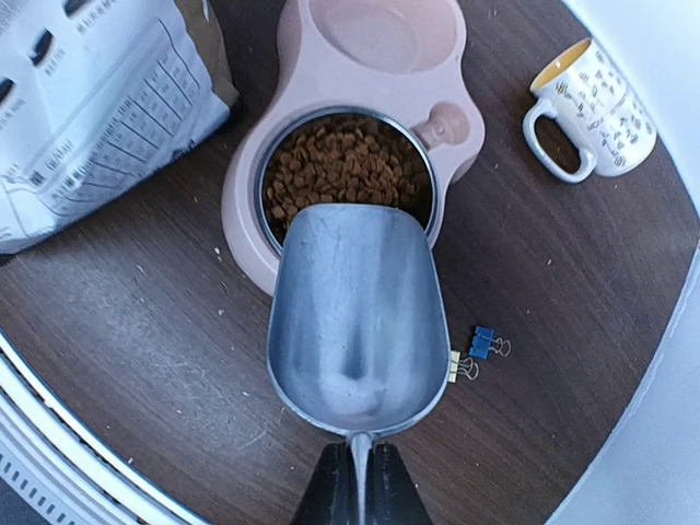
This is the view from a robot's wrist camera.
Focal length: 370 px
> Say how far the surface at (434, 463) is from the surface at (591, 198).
They're about 32 cm apart.
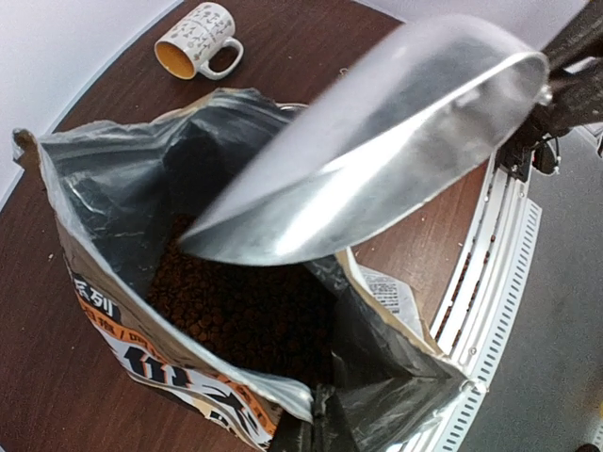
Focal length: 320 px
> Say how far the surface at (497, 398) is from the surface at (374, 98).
They're about 49 cm apart.
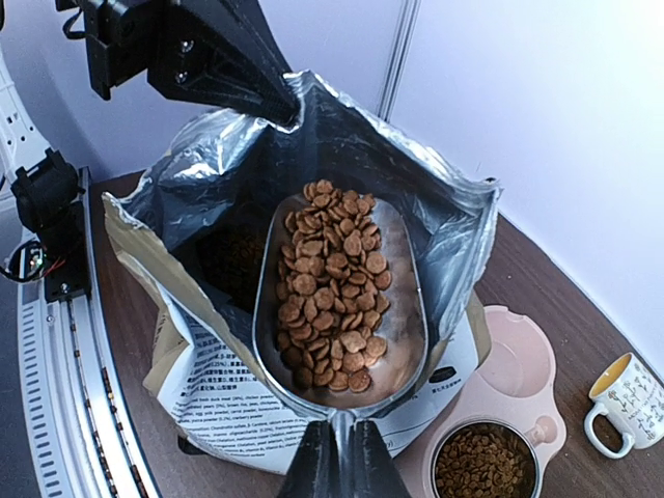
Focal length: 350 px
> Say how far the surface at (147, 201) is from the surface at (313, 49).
They're about 65 cm apart.
